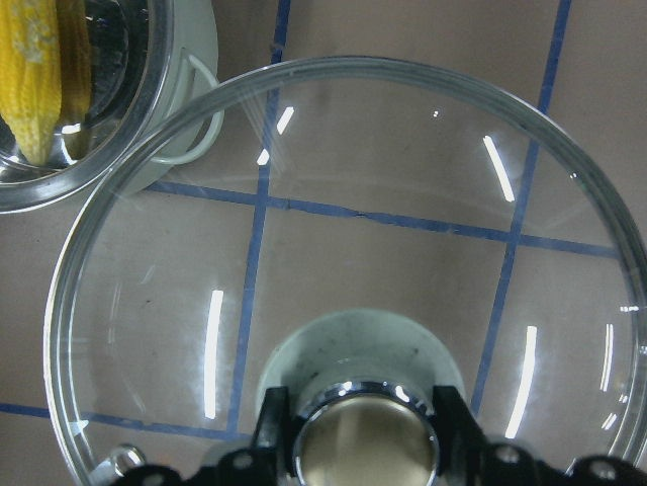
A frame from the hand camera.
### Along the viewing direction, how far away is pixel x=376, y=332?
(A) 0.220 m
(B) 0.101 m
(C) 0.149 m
(C)

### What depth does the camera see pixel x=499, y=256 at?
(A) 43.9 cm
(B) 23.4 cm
(A)

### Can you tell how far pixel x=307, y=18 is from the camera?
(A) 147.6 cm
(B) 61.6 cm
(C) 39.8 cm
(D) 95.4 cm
(C)

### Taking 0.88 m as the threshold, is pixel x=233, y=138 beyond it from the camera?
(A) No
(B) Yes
(A)

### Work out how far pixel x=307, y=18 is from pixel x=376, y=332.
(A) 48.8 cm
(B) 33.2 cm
(B)

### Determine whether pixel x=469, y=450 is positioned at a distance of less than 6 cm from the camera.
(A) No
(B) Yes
(A)

